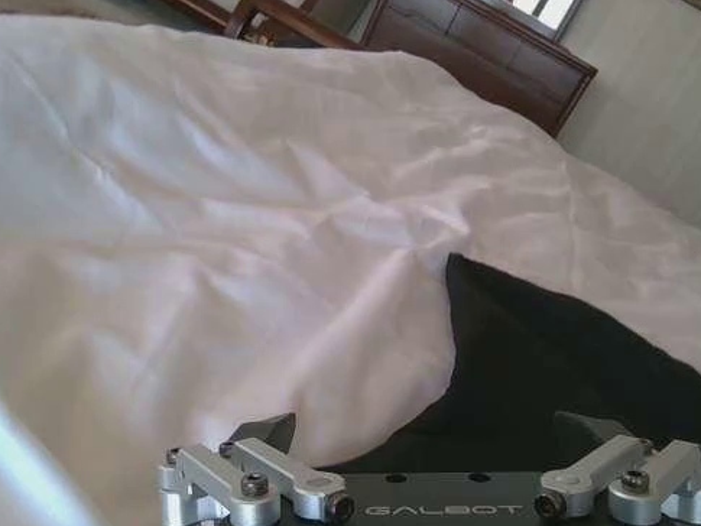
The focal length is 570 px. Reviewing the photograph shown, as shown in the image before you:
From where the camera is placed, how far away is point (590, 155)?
3.294 m

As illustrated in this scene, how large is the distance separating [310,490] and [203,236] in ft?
0.758

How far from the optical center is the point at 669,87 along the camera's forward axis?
3063 mm

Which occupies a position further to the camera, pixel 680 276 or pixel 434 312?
pixel 680 276

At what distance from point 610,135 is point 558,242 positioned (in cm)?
301.3

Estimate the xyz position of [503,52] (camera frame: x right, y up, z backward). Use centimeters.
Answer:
(76.8, 104.9, -284.6)

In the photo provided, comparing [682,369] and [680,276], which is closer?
[682,369]

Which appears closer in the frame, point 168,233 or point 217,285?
point 217,285

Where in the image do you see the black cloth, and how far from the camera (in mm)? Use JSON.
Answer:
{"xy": [580, 357], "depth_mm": 372}

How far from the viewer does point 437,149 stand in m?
0.754

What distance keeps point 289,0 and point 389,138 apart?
8.184ft

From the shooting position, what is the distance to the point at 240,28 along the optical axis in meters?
1.655

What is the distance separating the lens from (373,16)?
9.813 feet

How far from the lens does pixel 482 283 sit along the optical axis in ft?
1.298

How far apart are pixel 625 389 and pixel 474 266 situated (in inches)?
5.17

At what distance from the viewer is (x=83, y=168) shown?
1.052 ft

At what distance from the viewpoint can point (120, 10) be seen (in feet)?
9.703

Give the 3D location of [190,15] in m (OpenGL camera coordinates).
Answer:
(-0.878, 1.366, -3.293)
